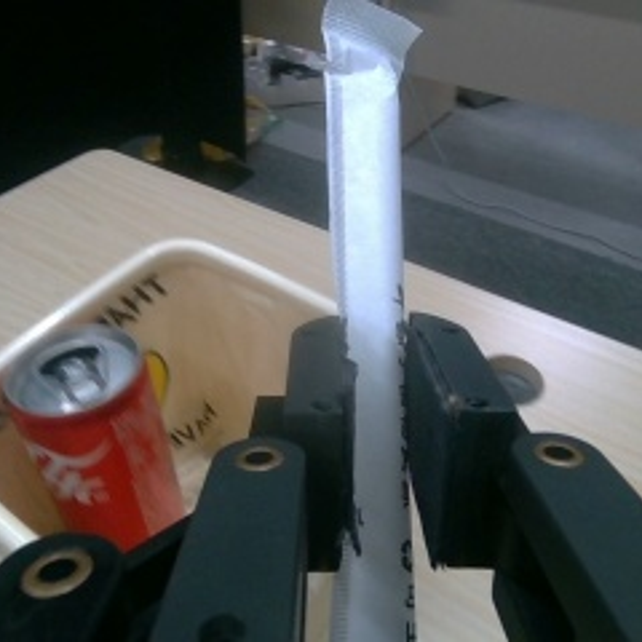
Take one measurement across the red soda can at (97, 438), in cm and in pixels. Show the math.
True span ≈ 5.3 cm
Opposite edges: (37, 469), (159, 408)
Span in the image = √((159 − 37)² + (469 − 408)²) = 136 px
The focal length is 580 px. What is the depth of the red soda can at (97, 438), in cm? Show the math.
Depth = focal length × true span ÷ span in the image = 580 × 5.3 ÷ 136 = 22.6 cm
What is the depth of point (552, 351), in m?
0.449
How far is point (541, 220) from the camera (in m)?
1.702
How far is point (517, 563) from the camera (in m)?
0.070
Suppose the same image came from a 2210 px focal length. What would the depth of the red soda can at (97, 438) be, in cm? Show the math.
Depth = focal length × true span ÷ span in the image = 2210 × 5.3 ÷ 136 = 86.1 cm
